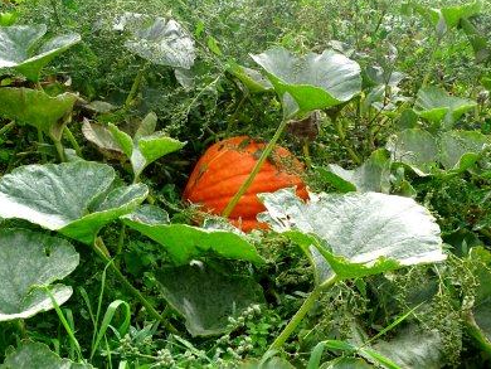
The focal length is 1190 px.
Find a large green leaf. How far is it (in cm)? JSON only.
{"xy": [356, 231], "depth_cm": 211.3}
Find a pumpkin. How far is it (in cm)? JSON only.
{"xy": [234, 174], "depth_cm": 277.3}
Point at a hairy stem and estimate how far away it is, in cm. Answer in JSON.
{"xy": [296, 319], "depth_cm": 208.5}
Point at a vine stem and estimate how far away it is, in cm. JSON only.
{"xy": [256, 168], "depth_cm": 250.6}
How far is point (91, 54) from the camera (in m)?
2.875
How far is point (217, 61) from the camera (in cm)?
267.5
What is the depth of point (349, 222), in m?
2.134
